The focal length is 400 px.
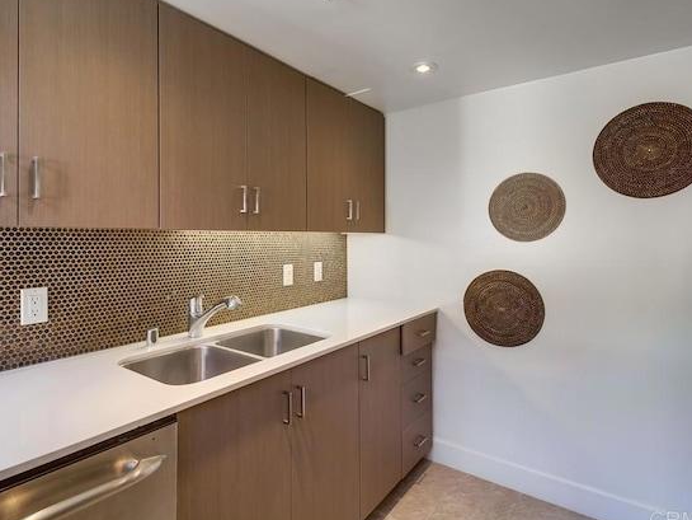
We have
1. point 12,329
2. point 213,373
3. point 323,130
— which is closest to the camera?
point 12,329

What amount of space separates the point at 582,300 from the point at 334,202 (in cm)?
140

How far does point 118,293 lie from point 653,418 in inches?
98.1

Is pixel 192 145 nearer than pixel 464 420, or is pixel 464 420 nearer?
pixel 192 145

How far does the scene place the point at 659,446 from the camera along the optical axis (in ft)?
6.54

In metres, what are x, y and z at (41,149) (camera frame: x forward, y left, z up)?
(1.12, 0.89, 0.32)

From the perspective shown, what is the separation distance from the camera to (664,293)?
197cm

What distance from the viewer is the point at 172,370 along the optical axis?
1.63 m

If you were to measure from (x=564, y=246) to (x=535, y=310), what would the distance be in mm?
379

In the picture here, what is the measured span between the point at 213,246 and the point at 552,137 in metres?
1.86

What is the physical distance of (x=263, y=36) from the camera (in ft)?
5.53

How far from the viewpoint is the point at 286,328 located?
2029 mm

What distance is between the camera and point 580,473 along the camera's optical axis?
7.13 feet

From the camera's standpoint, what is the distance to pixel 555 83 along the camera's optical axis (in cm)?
220

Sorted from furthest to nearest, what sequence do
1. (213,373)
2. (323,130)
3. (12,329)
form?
(323,130), (213,373), (12,329)

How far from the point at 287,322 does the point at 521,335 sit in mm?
1303

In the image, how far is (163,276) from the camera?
1.76 metres

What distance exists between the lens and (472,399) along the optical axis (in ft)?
8.16

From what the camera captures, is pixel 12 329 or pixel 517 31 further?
pixel 517 31

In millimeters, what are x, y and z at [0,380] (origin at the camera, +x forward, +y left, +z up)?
(1207, 1084, -378)

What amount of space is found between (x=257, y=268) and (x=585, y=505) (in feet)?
6.88

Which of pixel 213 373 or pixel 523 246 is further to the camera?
pixel 523 246

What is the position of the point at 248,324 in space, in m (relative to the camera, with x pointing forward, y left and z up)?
(2.03, 0.50, -0.33)
